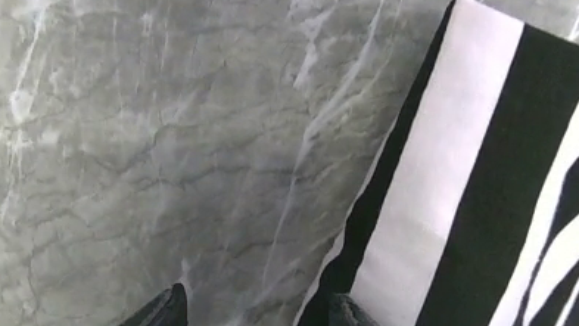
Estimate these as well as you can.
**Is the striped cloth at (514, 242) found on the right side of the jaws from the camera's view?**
Yep

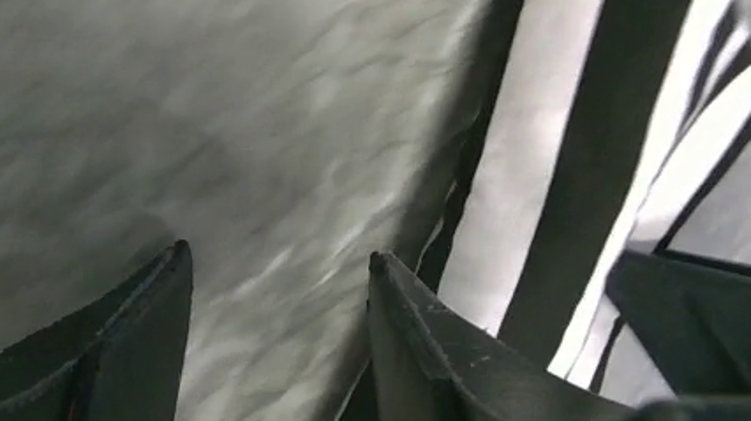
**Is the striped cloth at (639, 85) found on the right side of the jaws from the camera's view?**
Yep

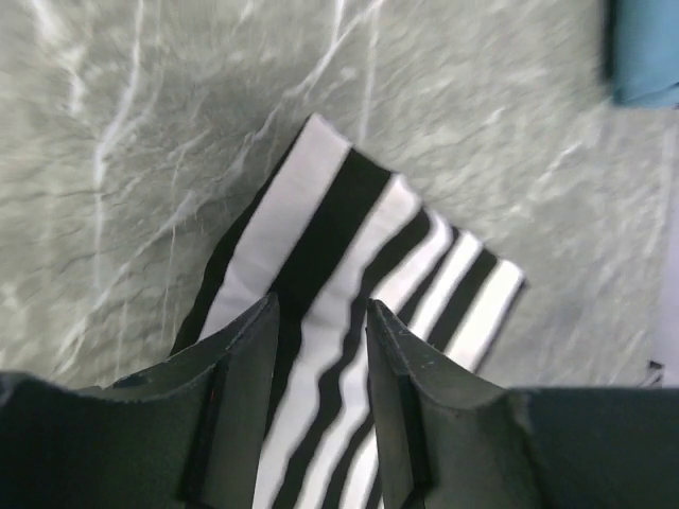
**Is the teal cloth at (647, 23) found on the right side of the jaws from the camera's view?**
Yep

